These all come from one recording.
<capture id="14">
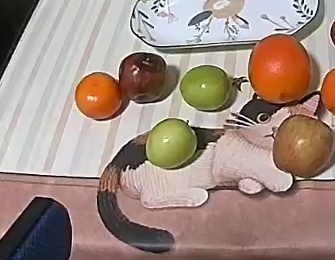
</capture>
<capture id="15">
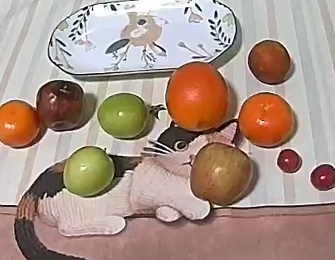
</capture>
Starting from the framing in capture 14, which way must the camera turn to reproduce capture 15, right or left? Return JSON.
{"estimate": "right"}

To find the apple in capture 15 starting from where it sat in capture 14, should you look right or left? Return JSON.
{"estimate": "left"}

